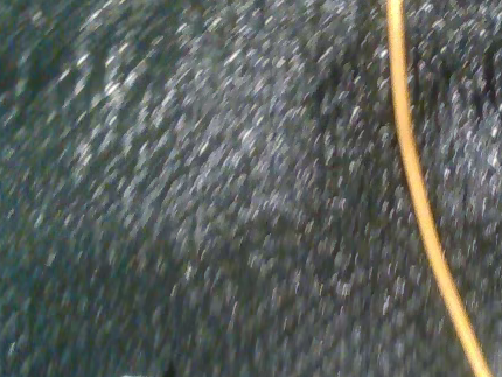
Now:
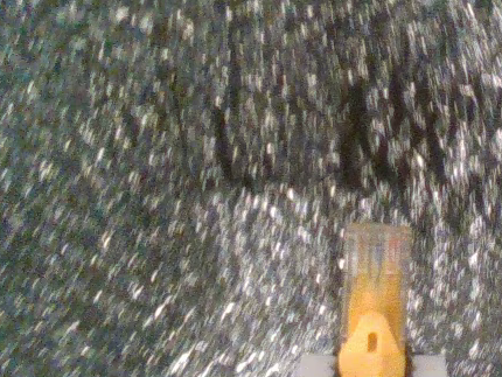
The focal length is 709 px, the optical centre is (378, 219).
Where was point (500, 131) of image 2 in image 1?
out of view
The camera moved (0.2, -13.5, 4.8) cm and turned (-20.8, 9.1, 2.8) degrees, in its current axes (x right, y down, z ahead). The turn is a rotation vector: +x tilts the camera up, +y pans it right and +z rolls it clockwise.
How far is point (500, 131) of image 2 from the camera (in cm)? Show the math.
In image 1: out of view, so can't triangulate
Depth ~ 23.1 cm
